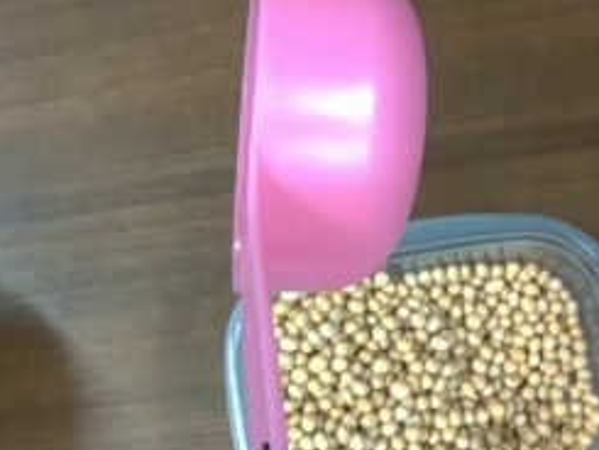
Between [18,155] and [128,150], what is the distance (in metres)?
0.062

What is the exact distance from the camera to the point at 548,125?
15.47 inches

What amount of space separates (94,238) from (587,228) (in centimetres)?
24.6

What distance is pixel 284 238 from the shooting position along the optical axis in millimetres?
128

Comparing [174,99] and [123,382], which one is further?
[174,99]

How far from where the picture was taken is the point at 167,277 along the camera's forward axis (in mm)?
400

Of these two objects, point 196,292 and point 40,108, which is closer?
point 196,292

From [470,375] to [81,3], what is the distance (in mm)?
291

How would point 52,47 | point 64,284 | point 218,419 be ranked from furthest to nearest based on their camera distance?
point 52,47
point 64,284
point 218,419

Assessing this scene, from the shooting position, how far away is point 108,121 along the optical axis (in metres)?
0.425

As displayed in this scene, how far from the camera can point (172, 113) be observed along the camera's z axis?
1.380ft

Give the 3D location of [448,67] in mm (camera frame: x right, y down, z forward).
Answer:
(76, -80, 407)

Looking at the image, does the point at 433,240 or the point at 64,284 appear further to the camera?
the point at 64,284

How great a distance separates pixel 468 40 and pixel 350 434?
0.213 meters

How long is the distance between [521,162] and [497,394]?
0.120 metres

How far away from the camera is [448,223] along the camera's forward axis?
1.036ft

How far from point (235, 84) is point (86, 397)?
0.581ft

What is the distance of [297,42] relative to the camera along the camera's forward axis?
0.411ft

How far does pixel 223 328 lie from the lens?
39.0 cm

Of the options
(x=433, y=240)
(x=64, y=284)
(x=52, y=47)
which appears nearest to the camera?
(x=433, y=240)

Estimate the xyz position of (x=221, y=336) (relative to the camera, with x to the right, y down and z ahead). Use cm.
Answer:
(-3.8, 5.5, 38.9)

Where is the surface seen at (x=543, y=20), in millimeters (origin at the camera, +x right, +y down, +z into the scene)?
(125, -104, 406)

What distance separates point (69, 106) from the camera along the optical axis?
43.0cm
